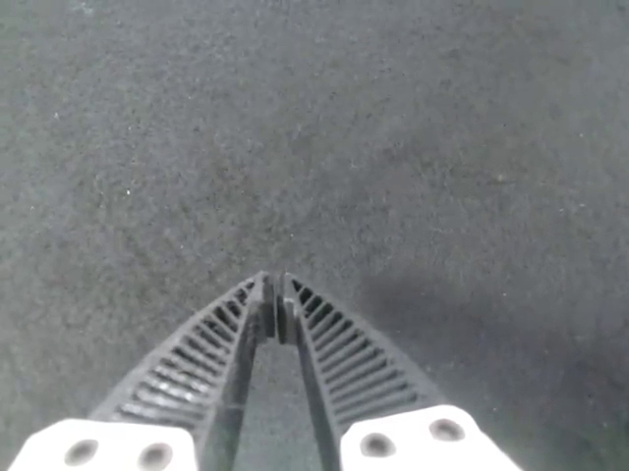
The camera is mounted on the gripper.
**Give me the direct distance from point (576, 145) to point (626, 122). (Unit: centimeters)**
1.9 centimeters

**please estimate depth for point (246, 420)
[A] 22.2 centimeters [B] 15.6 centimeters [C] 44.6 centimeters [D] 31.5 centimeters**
B

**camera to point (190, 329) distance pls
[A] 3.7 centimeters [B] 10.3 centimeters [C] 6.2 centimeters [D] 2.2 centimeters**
B

